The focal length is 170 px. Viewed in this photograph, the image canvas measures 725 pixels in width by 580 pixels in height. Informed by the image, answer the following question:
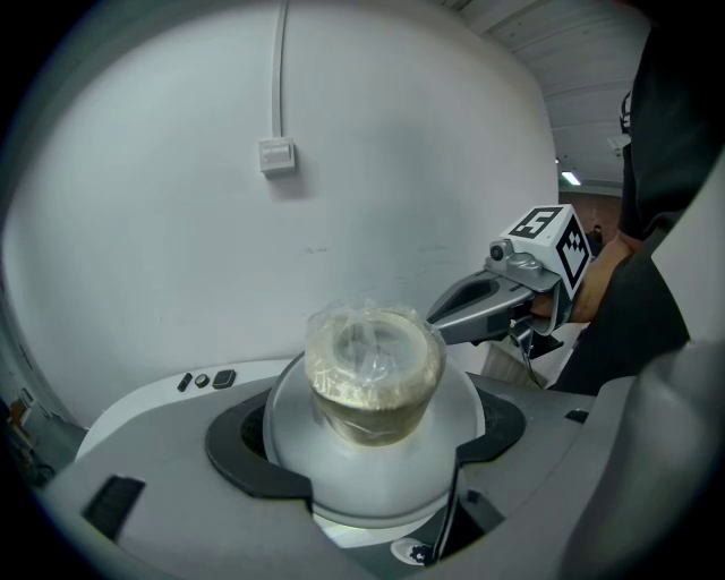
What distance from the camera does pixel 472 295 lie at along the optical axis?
0.19m

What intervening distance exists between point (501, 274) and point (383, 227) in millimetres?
411

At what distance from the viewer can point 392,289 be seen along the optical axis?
0.60 meters

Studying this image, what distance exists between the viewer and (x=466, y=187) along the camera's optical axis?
22.28 inches

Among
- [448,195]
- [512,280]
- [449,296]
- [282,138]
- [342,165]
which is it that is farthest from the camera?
[448,195]

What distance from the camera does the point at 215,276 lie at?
0.41 meters

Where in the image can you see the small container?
(374,375)

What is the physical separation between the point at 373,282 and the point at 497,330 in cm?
45.0

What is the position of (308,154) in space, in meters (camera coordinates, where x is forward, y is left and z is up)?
(0.385, 0.155, 0.370)

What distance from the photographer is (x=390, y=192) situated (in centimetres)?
48.9

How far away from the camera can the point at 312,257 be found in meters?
0.48

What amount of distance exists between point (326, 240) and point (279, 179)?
8.53 inches

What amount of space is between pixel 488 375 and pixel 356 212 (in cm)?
141.6

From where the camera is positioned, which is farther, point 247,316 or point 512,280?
point 247,316

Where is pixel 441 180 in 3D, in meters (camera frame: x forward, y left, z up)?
(0.526, -0.273, 0.393)

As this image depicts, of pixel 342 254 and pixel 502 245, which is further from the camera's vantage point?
pixel 342 254

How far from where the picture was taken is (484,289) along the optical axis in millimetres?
177

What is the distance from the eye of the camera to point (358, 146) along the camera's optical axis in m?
0.41
